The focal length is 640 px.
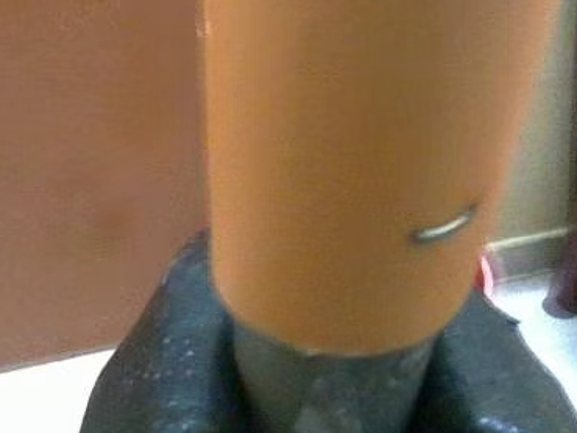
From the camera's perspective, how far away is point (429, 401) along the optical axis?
2.62 inches

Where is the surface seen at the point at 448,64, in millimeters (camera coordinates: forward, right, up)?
(57, 14, 13)

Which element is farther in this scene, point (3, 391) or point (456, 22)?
point (3, 391)

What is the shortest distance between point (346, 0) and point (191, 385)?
0.125 ft

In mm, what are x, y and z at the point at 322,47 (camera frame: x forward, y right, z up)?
(57, 3, 15)

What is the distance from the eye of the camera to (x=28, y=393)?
95.1 centimetres

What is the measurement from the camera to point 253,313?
0.200 ft

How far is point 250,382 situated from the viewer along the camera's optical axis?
0.214 ft

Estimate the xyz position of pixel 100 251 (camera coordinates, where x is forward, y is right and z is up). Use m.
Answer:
(0.914, -0.275, -0.052)

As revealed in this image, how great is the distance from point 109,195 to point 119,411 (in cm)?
83.5

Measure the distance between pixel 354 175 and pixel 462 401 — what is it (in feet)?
0.080

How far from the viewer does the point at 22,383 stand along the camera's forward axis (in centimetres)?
96.4

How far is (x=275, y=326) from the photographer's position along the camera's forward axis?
2.37 inches

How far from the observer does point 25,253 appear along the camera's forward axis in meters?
0.882

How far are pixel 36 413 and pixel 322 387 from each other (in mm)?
980

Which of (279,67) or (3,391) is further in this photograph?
(3,391)

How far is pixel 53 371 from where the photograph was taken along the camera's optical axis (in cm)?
98.0

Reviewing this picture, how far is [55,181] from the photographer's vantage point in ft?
2.715

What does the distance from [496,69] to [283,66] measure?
0.064ft

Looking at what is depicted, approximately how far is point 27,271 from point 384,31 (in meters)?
0.939
